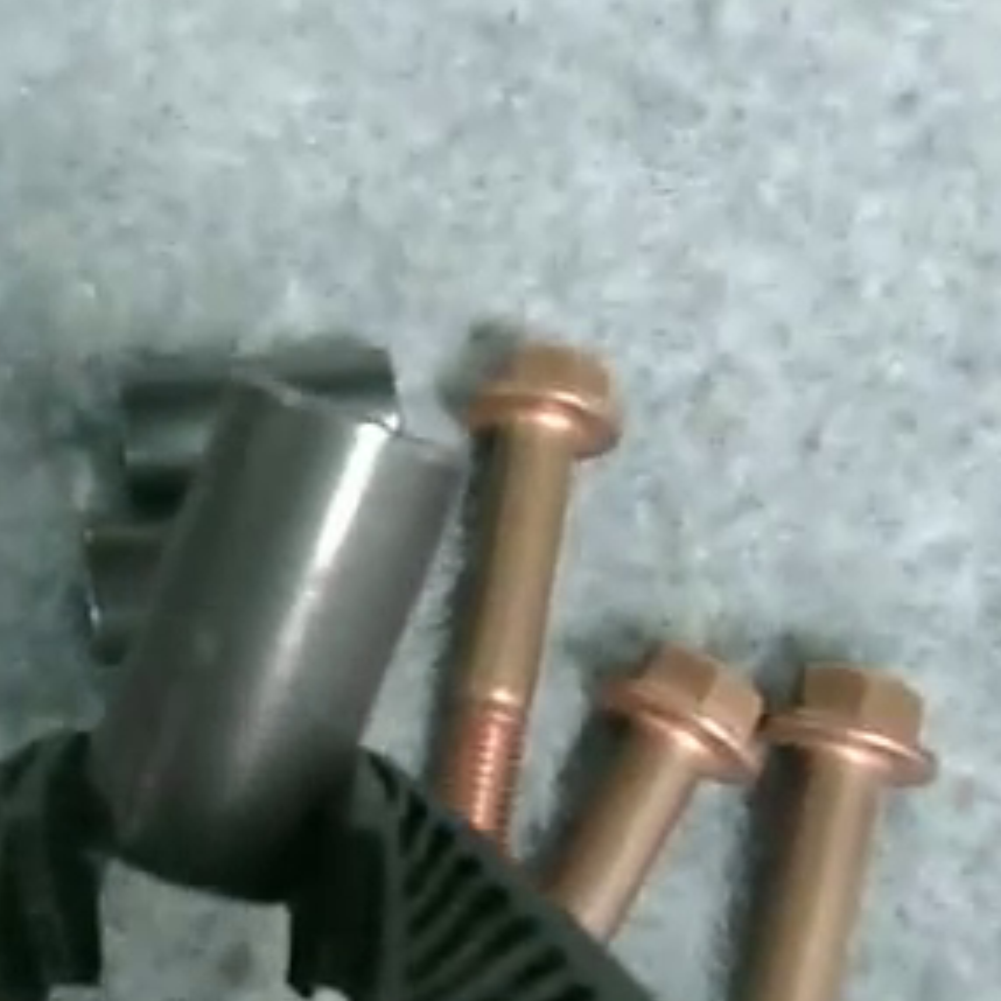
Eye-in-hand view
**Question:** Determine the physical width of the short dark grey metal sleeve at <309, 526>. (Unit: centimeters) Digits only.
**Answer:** 1.9

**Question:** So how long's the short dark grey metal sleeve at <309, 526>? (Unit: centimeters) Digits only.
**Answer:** 3.8

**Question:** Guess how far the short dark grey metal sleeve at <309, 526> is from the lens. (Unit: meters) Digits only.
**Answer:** 0.121

